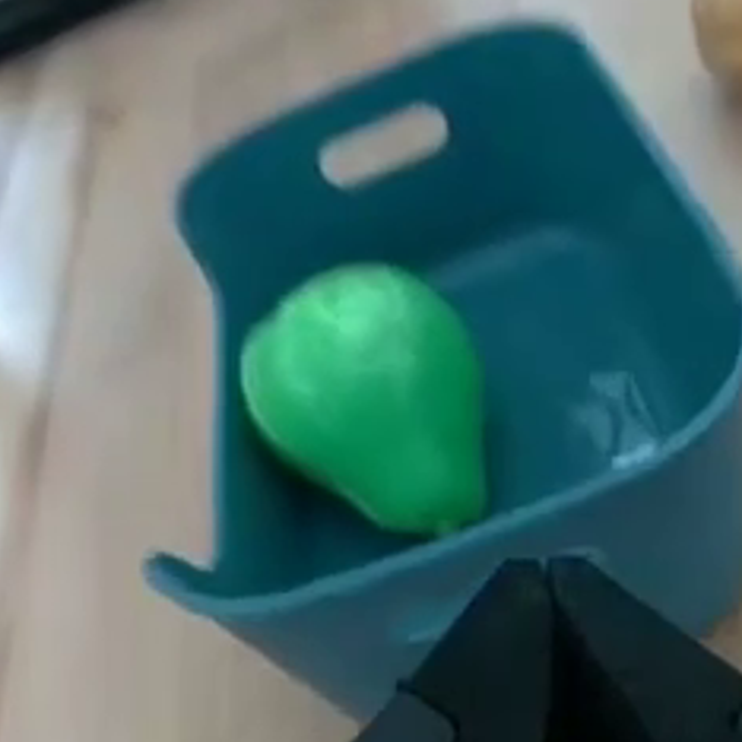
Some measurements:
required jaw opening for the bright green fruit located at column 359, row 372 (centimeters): 5
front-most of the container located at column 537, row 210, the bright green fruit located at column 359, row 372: bright green fruit
